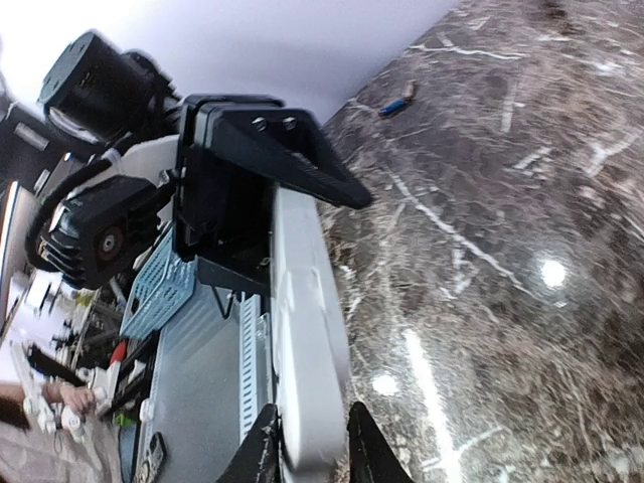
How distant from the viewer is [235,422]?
404 mm

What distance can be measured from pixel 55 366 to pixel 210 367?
636 mm

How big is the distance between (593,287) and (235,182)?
0.249 meters

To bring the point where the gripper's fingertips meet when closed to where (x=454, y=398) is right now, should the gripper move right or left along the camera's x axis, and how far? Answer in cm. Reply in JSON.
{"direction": "right", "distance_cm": 10.8}

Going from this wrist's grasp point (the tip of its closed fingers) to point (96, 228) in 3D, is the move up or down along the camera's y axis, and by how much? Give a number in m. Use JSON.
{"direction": "up", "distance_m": 0.057}

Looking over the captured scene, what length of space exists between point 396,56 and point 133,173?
1.946 ft

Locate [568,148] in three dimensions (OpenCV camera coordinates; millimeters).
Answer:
(230, -85, 244)

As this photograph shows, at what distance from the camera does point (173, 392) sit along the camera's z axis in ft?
1.925

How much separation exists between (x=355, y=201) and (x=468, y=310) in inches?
6.90

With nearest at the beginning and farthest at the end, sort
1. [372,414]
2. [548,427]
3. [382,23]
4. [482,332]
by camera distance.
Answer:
[548,427] < [482,332] < [372,414] < [382,23]

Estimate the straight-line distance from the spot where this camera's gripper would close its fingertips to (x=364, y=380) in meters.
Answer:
0.228

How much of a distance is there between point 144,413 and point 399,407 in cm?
58.7

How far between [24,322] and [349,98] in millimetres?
3624

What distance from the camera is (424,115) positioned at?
0.433m

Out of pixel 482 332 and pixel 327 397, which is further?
pixel 482 332

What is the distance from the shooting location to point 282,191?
145 mm

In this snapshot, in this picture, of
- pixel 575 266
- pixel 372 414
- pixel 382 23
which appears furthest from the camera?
pixel 382 23

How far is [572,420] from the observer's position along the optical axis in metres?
0.156

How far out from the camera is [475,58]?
0.402 meters

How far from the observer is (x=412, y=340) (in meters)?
0.287

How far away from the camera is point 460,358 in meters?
0.244

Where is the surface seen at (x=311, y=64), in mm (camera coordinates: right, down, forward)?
(-2, -345, 612)

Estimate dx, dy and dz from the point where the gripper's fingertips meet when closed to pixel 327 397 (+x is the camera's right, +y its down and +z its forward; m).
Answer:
(0.003, -0.017, -0.021)

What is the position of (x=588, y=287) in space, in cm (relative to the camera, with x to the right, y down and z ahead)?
(19.5, 3.2, 18.9)

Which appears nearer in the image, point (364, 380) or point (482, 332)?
point (482, 332)

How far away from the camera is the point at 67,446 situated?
62.2cm

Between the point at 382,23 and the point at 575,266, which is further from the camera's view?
the point at 382,23
